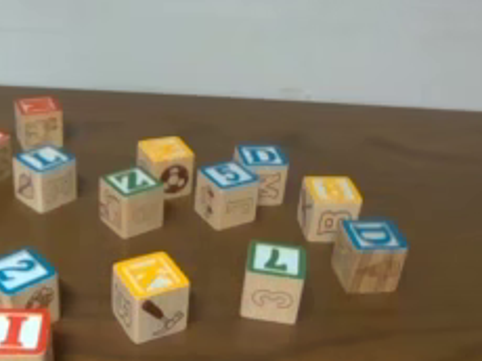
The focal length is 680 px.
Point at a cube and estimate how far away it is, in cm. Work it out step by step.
Pixel: (151, 288)
Endpoints: (141, 256), (160, 336)
Size in pixels = sqrt((160 - 141)**2 + (336 - 256)**2) = 82 px
Real size ~ 4.1 cm
Depth = focal length * real size / size in pixels = 680 * 4.1 / 82 = 34.0 cm
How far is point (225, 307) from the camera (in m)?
0.365
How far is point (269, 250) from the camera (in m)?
0.354
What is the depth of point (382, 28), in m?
0.575
